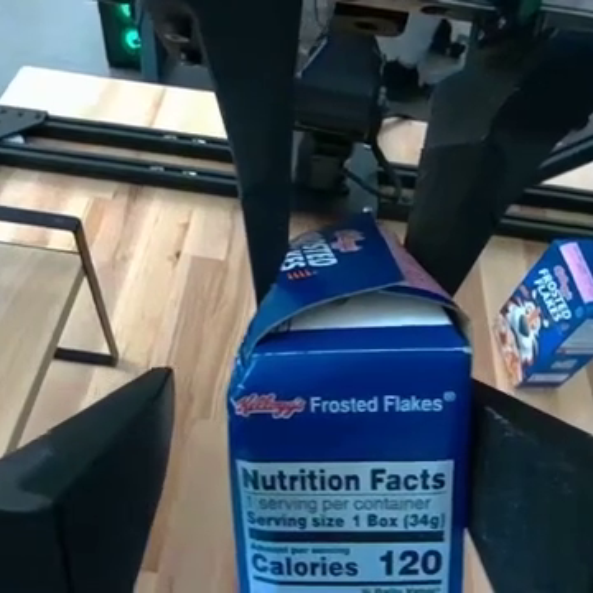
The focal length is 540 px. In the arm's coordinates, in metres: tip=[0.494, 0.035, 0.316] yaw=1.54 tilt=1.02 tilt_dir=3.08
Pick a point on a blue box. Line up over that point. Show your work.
Blue box: at (570, 310)
Going straight down, the gripper lands at: (309, 393)
Gap right in the image ≈ 0.233 m
Gap up in the image ≈ 0.190 m
Image right, in the arm's axes = (cos(yaw), sin(yaw)) = (cos(1.54), sin(1.54)) = (0.031, 1.000)
Image up, in the arm's axes = (-sin(yaw), cos(yaw)) = (-1.000, 0.031)
Move = gap right × image right + gap up × image up = 0.233 × (0.031, 1.000) + 0.190 × (-1.000, 0.031) = (-0.183, 0.239) m
Goal = tip + move = (0.494, 0.035) + (-0.183, 0.239) = (0.311, 0.274) m
Length of the move = √((-0.183)² + 0.239²) = 0.301 m
Lined up to begin with (within 0.02 m)? 0.301 ≥ 0.02, so no
